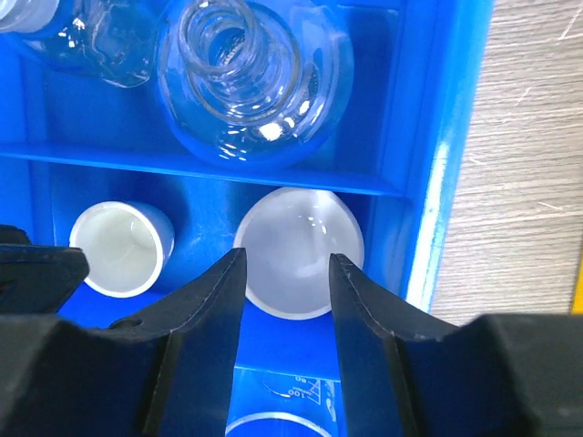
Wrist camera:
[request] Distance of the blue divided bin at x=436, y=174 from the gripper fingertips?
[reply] about 7 cm
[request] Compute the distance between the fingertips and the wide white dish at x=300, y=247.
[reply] about 3 cm
